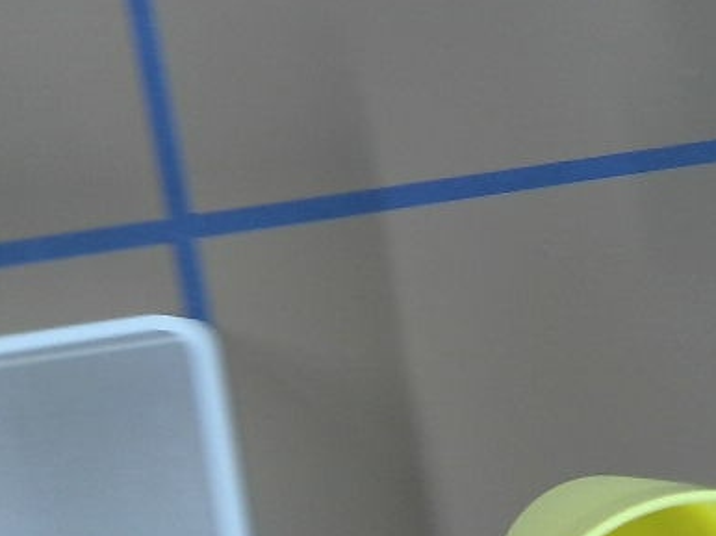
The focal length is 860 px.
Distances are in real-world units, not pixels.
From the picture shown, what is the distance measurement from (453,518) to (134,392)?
142 mm

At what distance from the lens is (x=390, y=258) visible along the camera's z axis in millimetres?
364

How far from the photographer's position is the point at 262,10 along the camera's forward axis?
35.9 cm

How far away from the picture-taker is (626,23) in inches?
14.48

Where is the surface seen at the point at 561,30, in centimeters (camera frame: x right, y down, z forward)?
(8.8, -10.3, 36.6)

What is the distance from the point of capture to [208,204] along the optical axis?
36.0 cm

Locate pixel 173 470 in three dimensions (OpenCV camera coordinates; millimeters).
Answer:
(-74, 81, 360)

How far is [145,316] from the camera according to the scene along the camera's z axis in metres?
0.359

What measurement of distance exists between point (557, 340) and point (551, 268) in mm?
31

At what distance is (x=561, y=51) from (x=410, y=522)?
212 mm

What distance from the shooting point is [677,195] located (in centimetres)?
37.1

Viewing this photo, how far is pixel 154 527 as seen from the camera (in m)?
0.361

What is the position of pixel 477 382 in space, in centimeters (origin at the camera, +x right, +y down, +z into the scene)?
(5.1, 4.9, 36.7)

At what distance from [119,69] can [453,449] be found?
209 mm

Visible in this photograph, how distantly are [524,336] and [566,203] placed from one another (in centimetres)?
6.1

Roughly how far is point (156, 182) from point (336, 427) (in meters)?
0.125

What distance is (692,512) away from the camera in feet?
0.750

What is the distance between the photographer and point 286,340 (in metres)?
0.362
